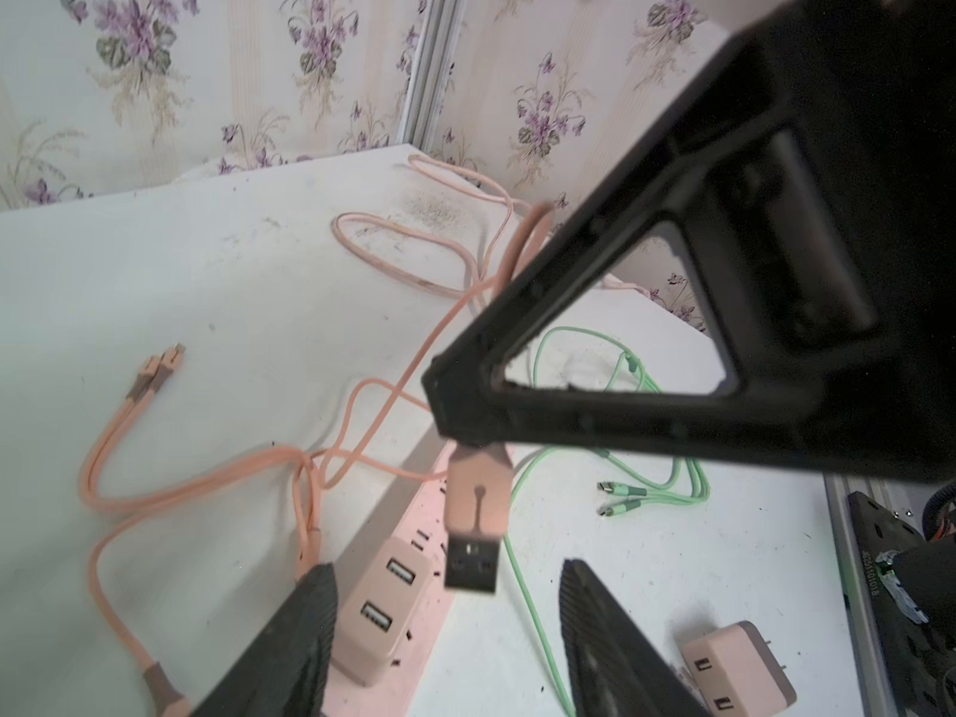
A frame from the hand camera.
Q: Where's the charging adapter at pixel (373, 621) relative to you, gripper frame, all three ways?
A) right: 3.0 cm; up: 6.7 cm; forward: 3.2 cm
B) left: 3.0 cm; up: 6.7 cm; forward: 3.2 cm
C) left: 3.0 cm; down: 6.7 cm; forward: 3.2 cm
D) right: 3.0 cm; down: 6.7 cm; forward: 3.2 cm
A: C
